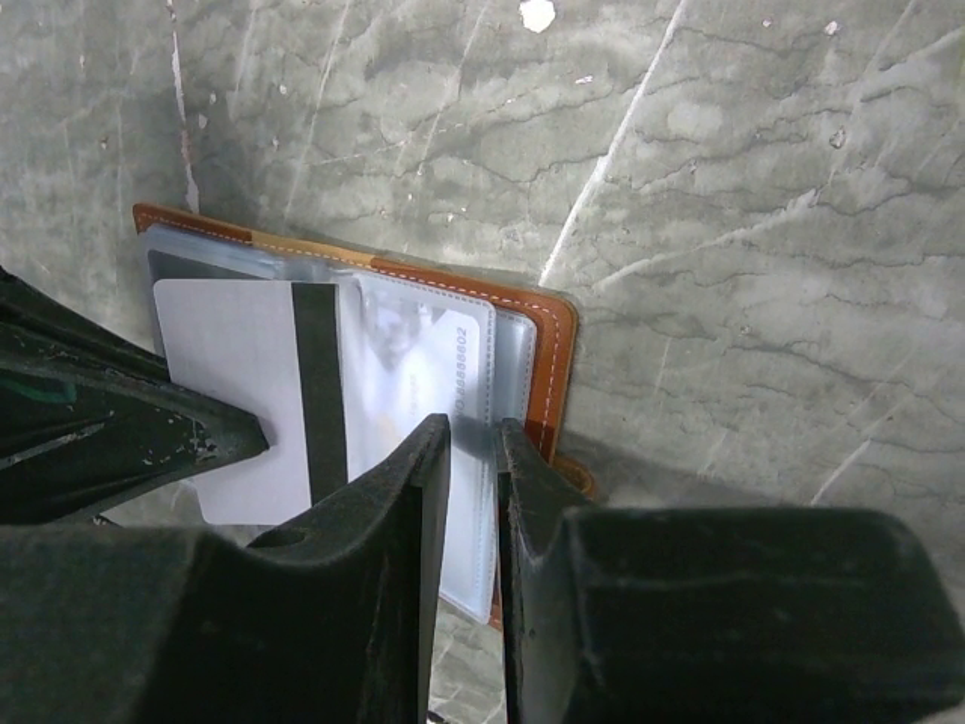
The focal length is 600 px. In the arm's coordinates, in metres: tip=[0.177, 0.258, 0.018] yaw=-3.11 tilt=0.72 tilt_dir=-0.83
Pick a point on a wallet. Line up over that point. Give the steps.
Wallet: pixel (504, 338)
Spot straight below the gripper: (483, 422)
Gap right in the image ≈ 0.004 m
Gap up in the image ≈ 0.022 m
Image right, in the arm's axes = (cos(yaw), sin(yaw)) = (cos(-3.11), sin(-3.11)) = (-1.000, -0.032)
Image up, in the arm's axes = (-sin(yaw), cos(yaw)) = (0.032, -1.000)
Move = gap right × image right + gap up × image up = 0.004 × (-1.000, -0.032) + 0.022 × (0.032, -1.000) = (-0.003, -0.022) m
Target = tip + move = (0.177, 0.258) + (-0.003, -0.022) = (0.174, 0.236) m
Distance to move = √((-0.003)² + (-0.022)²) = 0.022 m
Lined up to begin with (within 0.02 m)? 0.022 ≥ 0.02, so no
